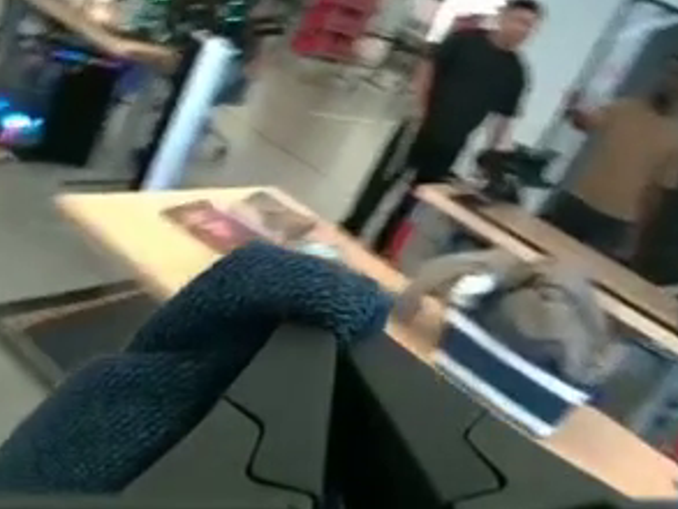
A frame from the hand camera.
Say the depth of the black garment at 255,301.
10.0 cm

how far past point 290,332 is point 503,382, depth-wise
126.7 cm

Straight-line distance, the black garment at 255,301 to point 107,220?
131.4 cm

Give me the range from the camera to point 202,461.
6.2 cm

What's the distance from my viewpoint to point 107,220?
134.3 cm

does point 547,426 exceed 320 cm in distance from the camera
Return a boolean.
false

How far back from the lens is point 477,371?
137.8 cm

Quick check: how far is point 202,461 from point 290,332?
3.4 cm

